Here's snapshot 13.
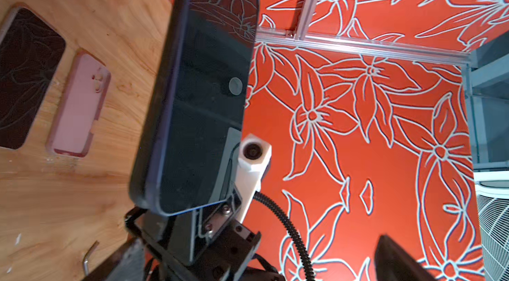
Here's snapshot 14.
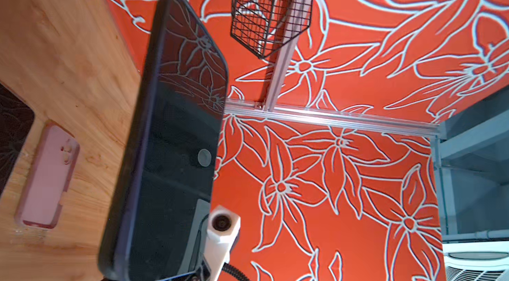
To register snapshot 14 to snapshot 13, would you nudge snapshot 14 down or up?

up

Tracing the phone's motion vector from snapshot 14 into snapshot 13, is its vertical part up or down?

up

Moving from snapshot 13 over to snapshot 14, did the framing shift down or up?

up

